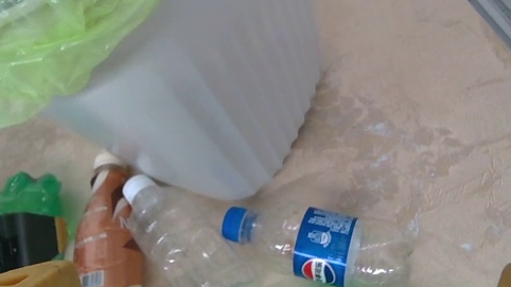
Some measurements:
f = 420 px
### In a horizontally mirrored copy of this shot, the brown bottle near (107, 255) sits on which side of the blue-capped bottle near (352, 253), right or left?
right

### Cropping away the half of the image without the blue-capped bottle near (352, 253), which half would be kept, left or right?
right

